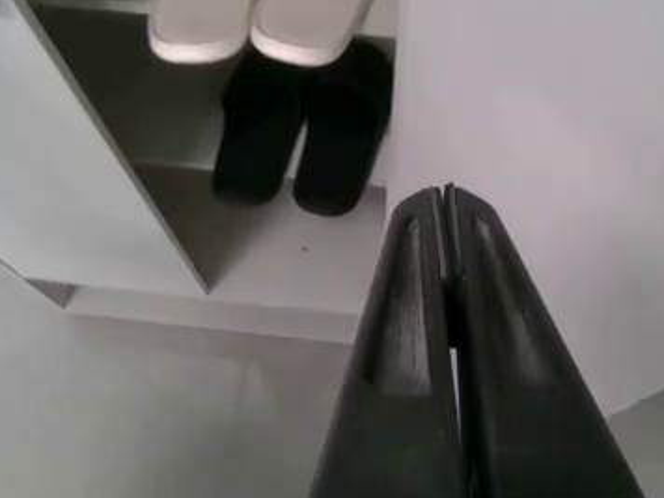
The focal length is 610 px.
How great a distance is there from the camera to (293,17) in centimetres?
47.8

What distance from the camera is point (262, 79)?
71.9 cm

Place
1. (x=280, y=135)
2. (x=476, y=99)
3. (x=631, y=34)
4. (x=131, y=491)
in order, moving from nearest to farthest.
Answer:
(x=631, y=34), (x=476, y=99), (x=280, y=135), (x=131, y=491)

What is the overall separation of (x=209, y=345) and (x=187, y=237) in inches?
8.38

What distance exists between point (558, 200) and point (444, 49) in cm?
11.7

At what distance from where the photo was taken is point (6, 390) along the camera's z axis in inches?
41.83

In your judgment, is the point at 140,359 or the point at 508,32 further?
the point at 140,359

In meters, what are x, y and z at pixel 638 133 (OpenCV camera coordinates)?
(0.142, -0.054, 0.270)

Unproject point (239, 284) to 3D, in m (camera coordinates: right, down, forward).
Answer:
(-0.134, 0.051, 0.927)

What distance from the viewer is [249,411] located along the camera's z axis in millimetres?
1020

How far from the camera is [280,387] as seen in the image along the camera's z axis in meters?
1.030

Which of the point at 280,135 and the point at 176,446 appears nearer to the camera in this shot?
the point at 280,135

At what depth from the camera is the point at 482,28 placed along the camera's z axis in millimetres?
329

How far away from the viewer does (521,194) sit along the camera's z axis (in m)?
0.391

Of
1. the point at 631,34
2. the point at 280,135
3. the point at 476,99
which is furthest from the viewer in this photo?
the point at 280,135

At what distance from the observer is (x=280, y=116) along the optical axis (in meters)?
0.724

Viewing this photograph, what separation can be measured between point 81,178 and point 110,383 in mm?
510

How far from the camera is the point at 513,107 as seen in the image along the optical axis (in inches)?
13.62

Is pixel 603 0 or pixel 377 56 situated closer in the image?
pixel 603 0

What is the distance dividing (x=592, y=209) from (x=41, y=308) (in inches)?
39.74

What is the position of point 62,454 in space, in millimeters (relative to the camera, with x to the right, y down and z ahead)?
(-423, 324, 1023)

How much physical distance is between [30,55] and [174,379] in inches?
26.33

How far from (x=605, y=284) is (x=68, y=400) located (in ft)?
3.058
